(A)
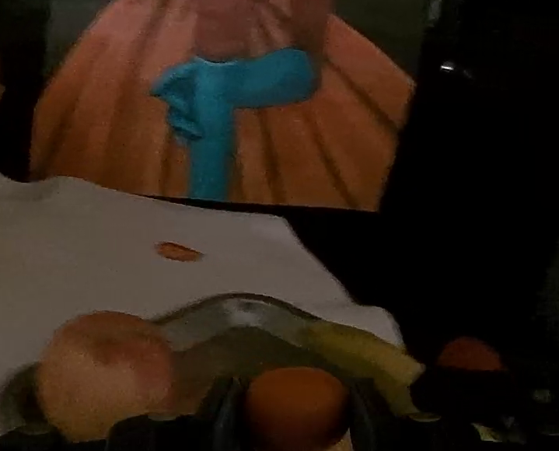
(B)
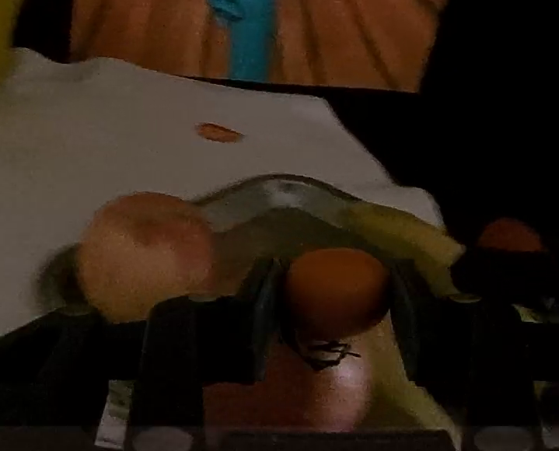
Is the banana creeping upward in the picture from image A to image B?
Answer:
Yes
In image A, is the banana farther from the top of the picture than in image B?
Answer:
Yes
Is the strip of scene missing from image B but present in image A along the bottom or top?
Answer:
Top
